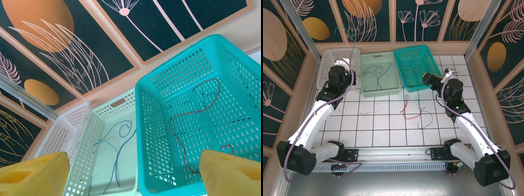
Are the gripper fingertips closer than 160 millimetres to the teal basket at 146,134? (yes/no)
no
